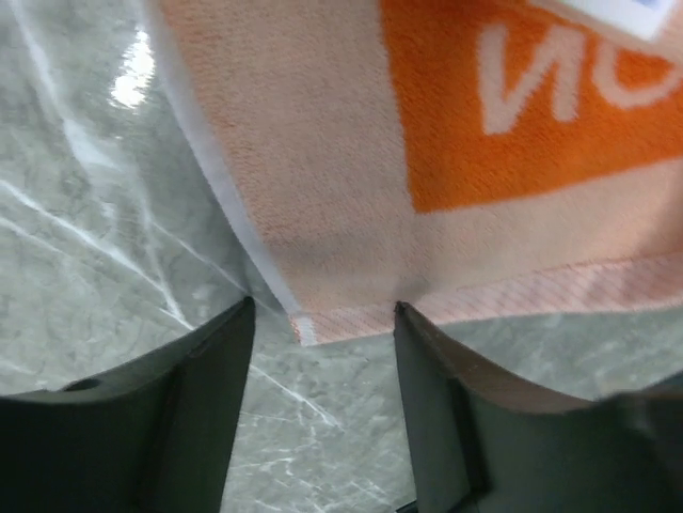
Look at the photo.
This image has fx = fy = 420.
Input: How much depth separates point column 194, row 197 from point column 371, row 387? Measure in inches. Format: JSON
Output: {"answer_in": 3}
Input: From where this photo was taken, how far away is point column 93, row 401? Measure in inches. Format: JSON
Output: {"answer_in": 2}
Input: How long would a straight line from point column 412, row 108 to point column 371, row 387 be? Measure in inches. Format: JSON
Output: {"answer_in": 5}
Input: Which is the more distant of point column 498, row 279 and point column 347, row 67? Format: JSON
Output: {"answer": "point column 498, row 279"}
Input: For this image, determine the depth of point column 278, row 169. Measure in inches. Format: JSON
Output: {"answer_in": 5}
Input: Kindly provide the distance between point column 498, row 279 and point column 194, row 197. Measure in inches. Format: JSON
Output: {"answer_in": 4}
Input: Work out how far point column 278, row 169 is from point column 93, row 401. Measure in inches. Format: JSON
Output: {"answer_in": 3}
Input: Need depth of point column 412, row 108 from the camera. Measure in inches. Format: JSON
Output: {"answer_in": 4}
